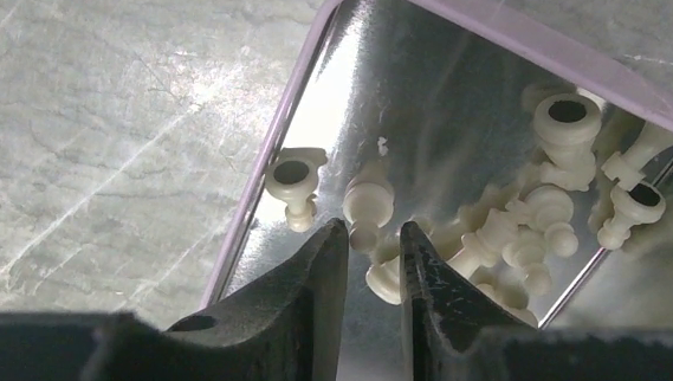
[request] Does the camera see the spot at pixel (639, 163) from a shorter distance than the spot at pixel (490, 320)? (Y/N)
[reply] N.
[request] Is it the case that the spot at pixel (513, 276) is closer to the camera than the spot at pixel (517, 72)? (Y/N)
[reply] N.
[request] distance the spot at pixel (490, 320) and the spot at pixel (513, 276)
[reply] About 108 mm.
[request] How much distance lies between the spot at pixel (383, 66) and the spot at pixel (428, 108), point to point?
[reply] About 18 mm.
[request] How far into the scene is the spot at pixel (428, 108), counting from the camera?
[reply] About 148 mm.
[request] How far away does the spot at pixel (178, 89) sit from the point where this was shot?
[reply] About 159 mm.
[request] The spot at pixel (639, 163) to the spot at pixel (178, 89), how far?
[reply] About 138 mm.
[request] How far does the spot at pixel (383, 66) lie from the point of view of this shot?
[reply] About 143 mm.
